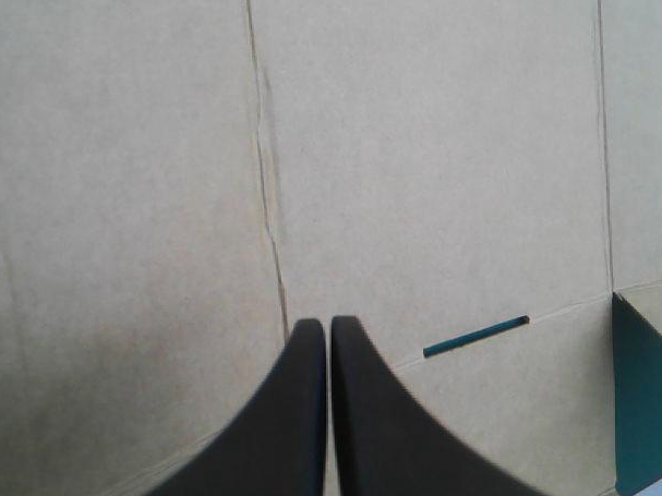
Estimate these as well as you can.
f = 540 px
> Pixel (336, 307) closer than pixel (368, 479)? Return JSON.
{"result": false}
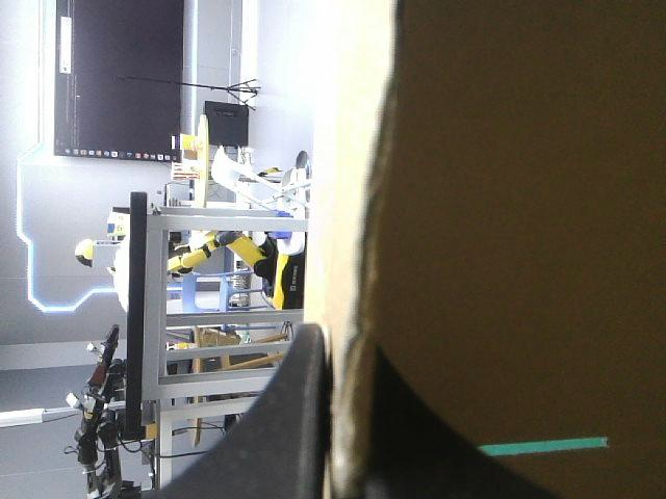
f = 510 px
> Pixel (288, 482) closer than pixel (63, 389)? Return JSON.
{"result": true}
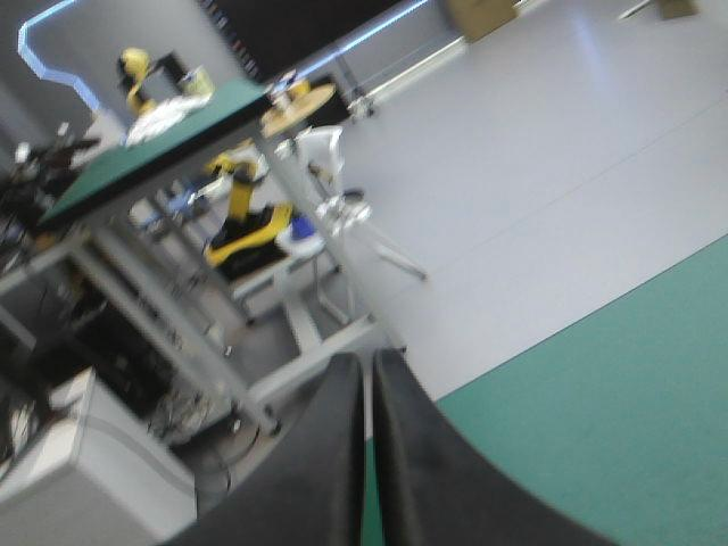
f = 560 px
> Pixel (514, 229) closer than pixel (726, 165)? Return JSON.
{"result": false}
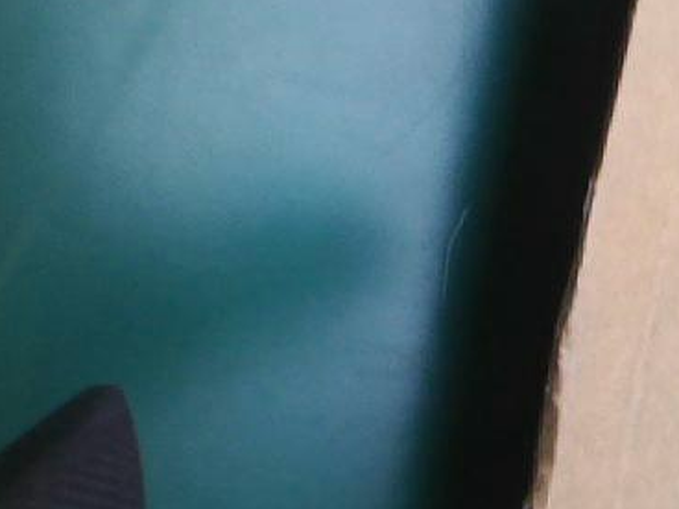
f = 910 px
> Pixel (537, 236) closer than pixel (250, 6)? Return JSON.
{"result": false}
